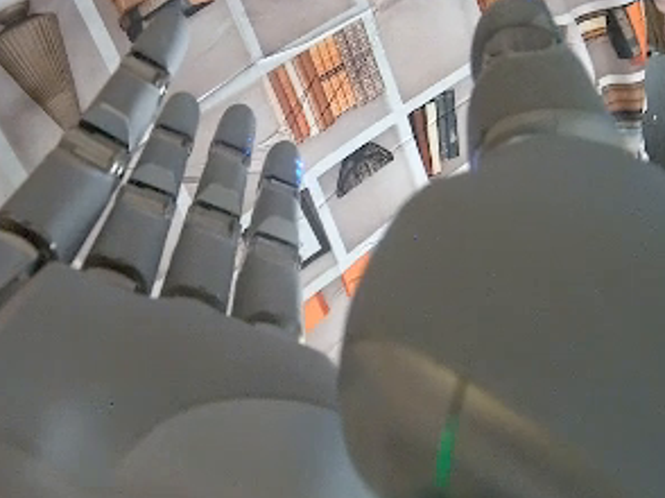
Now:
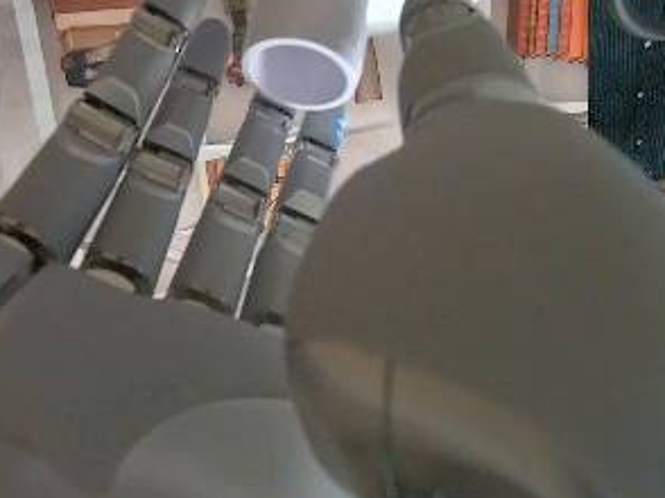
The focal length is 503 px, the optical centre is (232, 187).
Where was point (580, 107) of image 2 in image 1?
out of view
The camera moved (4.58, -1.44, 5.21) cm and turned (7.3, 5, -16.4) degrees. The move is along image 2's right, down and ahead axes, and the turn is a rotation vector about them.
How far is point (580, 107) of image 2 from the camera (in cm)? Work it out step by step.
In image 1: out of view, so can't triangulate
Depth ~ 92.6 cm
